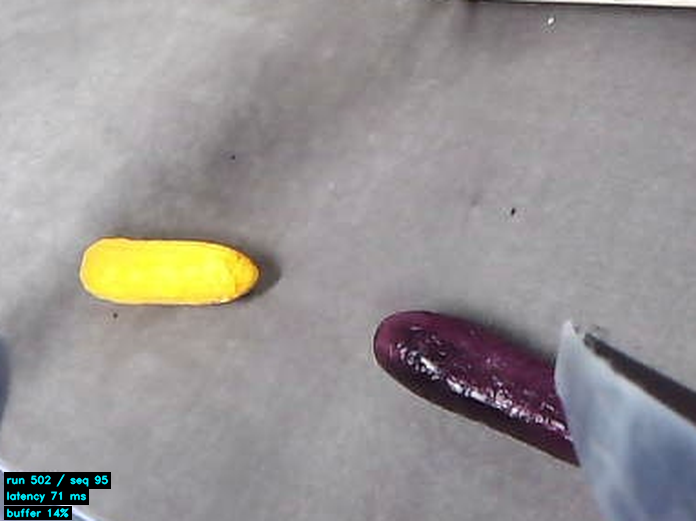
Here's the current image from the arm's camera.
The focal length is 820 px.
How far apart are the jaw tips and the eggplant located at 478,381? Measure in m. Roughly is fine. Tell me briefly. The eggplant located at 478,381 is 0.29 metres away.
